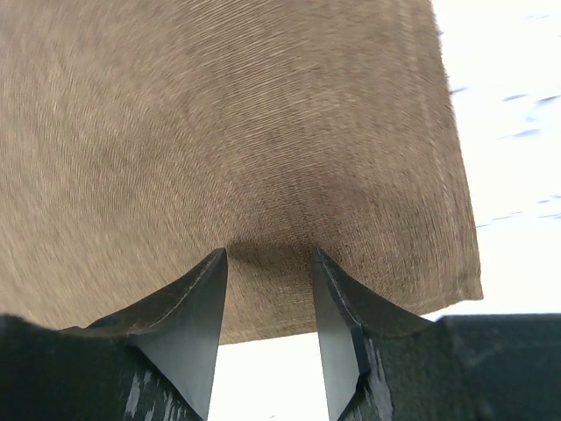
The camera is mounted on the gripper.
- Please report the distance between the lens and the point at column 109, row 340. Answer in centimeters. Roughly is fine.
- 5 centimeters.
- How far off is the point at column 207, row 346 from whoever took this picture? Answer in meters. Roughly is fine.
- 0.11 meters.
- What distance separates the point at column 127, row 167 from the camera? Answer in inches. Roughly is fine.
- 6 inches.
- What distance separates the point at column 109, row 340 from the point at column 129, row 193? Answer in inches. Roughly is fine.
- 5 inches.
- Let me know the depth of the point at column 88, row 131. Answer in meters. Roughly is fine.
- 0.15 meters.
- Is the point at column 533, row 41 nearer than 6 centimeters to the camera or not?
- No.
